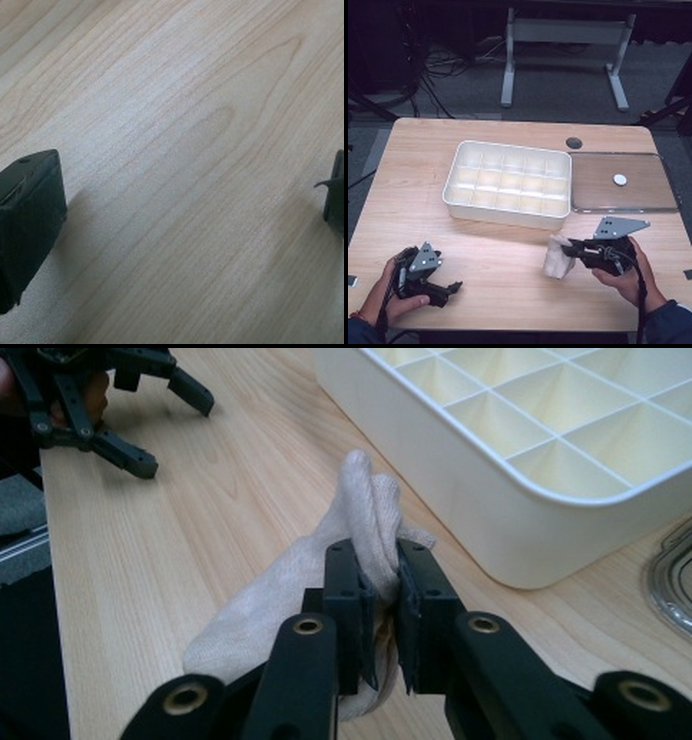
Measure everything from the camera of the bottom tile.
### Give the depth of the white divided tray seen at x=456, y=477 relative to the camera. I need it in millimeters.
It's 179 mm away.

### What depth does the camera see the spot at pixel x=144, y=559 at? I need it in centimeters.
I'd say 23.0 cm.

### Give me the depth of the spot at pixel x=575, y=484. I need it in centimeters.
Somewhere near 19.0 cm.

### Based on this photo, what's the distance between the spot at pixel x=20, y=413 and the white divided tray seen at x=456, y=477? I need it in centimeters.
My estimate is 32.2 cm.

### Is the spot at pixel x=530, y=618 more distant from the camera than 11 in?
No

